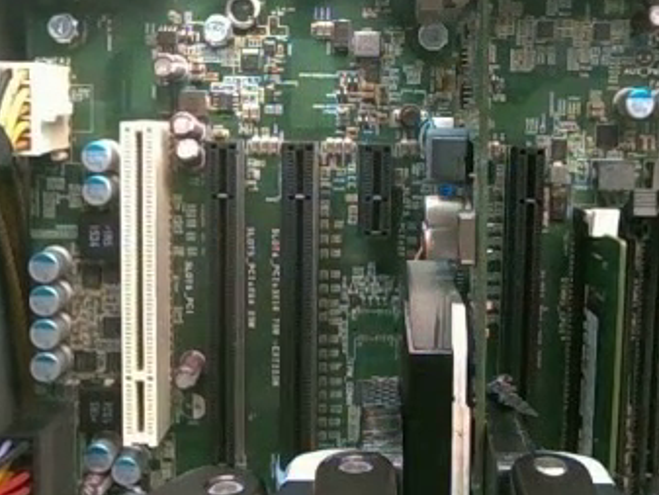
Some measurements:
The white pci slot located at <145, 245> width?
0.013 metres

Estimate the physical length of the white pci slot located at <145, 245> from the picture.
0.085 metres

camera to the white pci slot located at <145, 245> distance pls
0.202 metres

